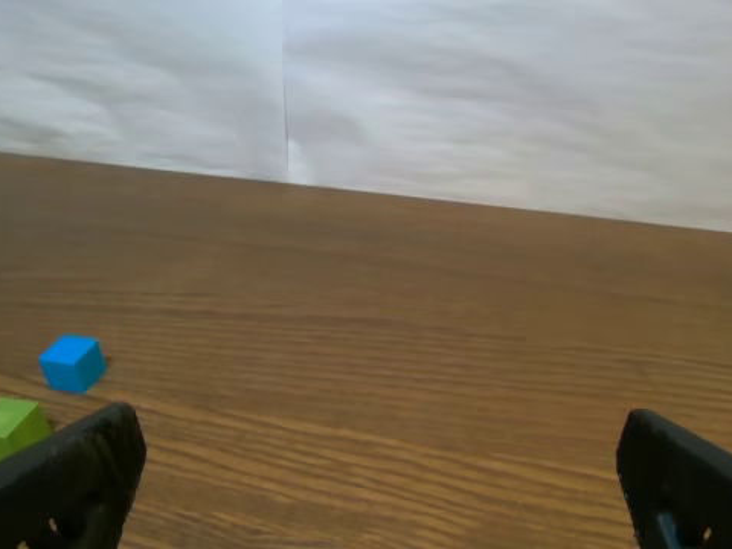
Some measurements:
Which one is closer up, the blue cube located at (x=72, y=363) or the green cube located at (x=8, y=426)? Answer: The green cube
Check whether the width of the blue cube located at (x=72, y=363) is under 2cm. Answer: No
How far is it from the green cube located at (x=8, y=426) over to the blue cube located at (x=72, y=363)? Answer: Approximately 2.2in
